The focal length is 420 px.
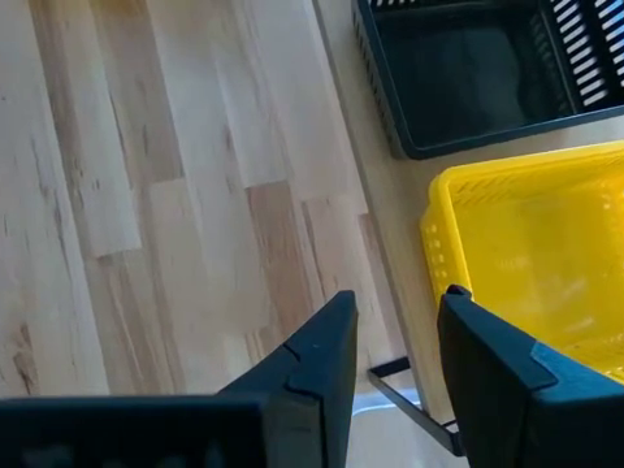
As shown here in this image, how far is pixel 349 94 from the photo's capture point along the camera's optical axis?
9.27 inches

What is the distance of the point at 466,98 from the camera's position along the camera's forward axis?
0.244m

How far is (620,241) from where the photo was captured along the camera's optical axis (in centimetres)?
23.0

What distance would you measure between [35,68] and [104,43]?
55 millimetres

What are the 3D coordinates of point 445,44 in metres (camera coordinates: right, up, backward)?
(0.080, 0.114, -0.247)

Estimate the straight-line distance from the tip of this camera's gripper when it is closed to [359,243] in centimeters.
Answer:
27.1

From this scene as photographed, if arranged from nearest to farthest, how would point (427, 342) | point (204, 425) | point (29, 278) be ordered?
point (204, 425) < point (427, 342) < point (29, 278)

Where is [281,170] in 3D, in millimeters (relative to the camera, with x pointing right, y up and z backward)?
(-26, 55, -376)

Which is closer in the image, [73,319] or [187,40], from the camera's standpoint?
[73,319]

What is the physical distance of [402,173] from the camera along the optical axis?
0.755 ft

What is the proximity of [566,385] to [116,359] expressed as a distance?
0.350 metres

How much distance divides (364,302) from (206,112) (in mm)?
214

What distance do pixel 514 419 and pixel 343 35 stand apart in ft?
0.741

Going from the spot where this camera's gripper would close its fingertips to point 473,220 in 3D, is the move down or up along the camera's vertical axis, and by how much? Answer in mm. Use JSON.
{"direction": "up", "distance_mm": 26}

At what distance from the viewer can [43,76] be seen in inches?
14.28

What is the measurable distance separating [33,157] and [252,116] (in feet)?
0.567

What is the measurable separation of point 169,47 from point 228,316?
0.772ft

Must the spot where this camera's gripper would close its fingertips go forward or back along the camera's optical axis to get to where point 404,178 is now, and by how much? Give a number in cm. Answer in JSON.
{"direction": "forward", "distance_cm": 12.3}

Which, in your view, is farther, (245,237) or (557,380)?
(245,237)

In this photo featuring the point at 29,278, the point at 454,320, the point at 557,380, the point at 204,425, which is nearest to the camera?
the point at 204,425

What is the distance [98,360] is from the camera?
34.2 centimetres

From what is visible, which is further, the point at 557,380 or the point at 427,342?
the point at 427,342

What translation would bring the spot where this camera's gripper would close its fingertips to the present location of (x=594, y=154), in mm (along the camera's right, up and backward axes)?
(104, 55, -69)

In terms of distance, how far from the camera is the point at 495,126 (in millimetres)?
243

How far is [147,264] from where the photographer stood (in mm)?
354

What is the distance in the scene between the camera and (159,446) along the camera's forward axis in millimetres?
37

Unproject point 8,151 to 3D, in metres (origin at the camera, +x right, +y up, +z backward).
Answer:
(-0.232, 0.064, -0.352)
